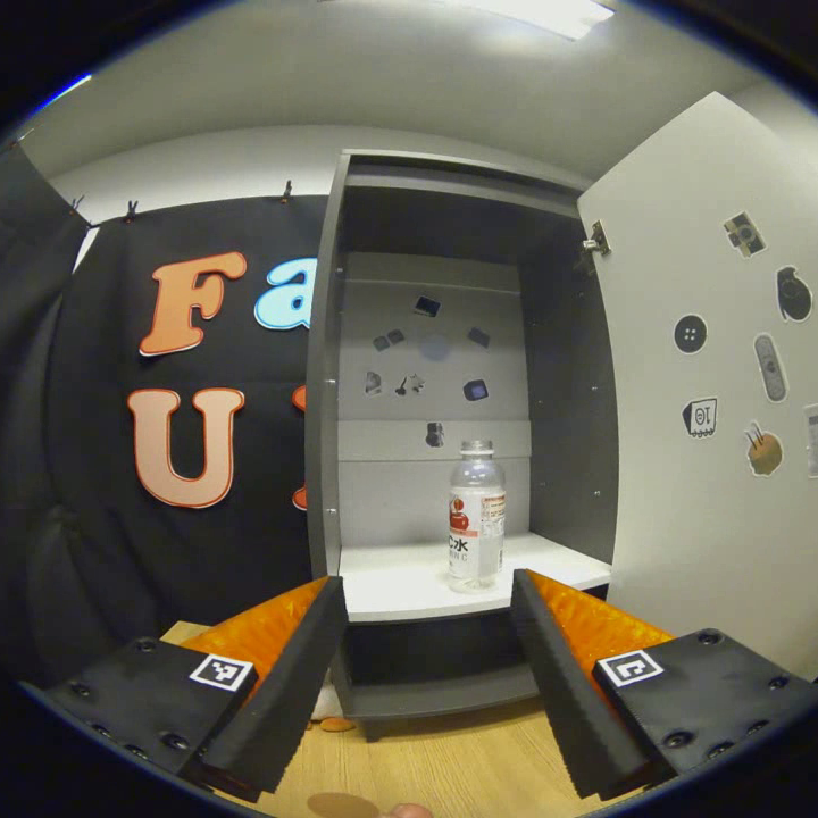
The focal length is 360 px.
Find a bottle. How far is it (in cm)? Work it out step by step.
Pixel: (478, 481)
Opposite edges: (448, 516), (505, 516)
Size in the image = 505 - 448 = 57 px
Real size ≈ 6.3 cm
Depth = focal length * real size / size in the image = 360 * 6.3 / 57 = 39.8 cm
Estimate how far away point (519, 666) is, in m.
0.416
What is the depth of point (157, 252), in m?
0.738
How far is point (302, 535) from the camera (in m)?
0.722
